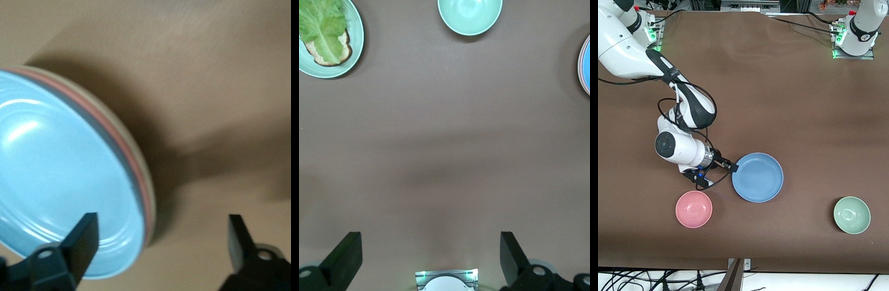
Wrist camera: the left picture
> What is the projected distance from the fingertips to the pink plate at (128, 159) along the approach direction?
10 millimetres from the fingertips.
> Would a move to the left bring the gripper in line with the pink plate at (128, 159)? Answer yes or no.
Yes.
